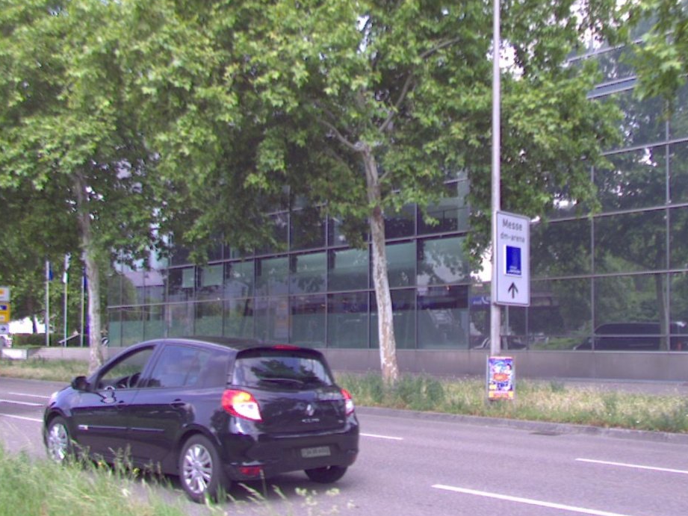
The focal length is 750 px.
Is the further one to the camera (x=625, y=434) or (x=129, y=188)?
(x=129, y=188)

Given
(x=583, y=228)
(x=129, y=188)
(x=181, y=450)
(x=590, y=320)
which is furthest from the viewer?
(x=590, y=320)

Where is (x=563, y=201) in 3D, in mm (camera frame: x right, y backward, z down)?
(4940, -16563, -1225)

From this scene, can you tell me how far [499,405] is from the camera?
5147 mm

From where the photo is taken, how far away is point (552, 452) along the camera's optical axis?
428 inches

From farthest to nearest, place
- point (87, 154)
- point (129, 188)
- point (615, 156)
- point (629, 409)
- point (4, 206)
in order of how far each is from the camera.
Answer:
1. point (4, 206)
2. point (129, 188)
3. point (87, 154)
4. point (615, 156)
5. point (629, 409)

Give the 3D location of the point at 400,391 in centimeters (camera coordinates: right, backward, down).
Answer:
(39, -498, 88)

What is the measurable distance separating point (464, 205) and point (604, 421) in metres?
5.12

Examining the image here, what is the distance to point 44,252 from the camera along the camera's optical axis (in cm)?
3665

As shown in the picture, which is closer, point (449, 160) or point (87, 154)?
point (449, 160)

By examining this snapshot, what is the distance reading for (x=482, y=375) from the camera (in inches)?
1067

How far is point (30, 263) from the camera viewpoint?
42394mm

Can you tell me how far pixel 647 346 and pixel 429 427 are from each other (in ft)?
66.5

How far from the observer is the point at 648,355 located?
74.5 ft

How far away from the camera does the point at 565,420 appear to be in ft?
43.5

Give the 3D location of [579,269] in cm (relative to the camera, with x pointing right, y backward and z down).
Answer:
(451, -1399, 22)

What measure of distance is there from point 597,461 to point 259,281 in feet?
132

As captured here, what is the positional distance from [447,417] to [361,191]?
1758 centimetres

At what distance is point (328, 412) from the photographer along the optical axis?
5.36 m

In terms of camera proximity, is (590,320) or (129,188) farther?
(590,320)

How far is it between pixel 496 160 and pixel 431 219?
7.70ft

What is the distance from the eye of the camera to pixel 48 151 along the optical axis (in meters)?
22.6

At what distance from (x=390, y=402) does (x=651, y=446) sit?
833 centimetres
